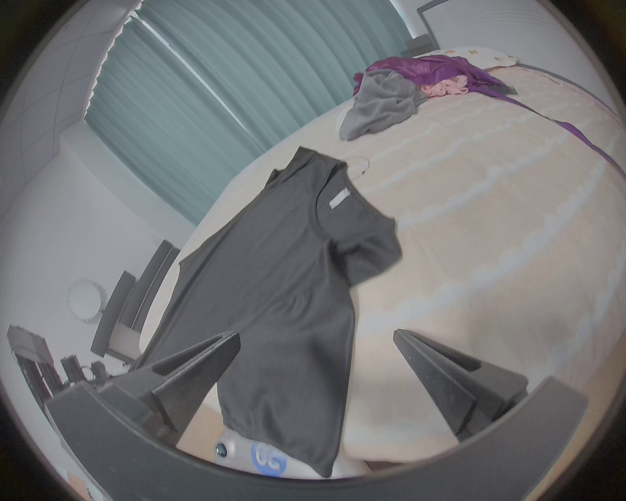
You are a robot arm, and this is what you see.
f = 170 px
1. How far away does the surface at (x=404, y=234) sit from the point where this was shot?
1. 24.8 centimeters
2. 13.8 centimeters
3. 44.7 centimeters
2
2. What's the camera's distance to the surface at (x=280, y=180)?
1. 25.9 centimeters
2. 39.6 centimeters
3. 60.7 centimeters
2
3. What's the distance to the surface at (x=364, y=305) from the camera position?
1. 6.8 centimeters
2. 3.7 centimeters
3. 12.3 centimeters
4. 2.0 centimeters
3
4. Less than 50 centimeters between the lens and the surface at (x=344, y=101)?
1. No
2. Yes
1
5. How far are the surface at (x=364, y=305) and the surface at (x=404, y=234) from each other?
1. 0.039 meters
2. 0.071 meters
2
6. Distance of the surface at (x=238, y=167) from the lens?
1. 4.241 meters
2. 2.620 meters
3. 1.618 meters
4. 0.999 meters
3
